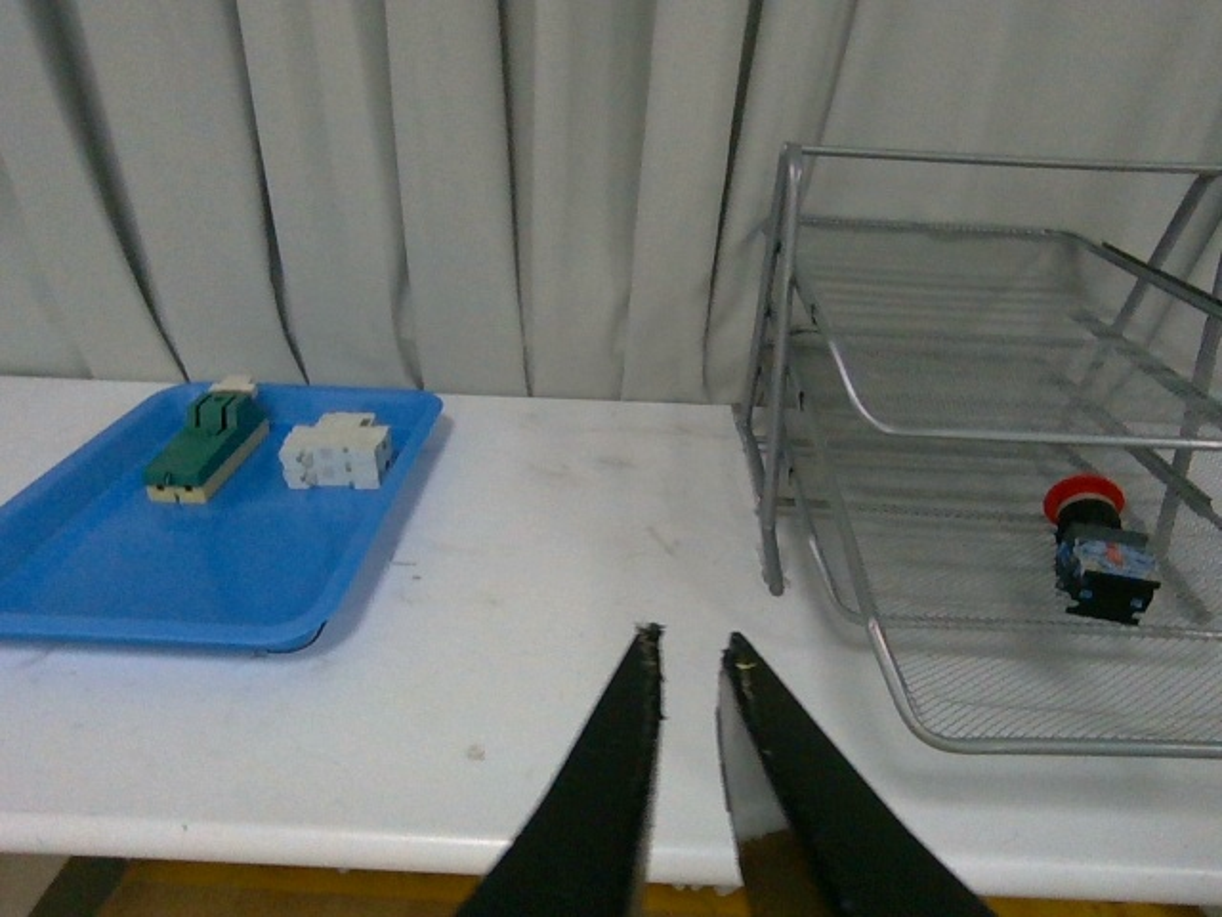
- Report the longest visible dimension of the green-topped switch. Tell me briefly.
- Around 12.1 centimetres, longest side.
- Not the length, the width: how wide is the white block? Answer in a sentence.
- My estimate is 8.5 centimetres.
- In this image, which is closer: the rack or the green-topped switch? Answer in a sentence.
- That's the rack.
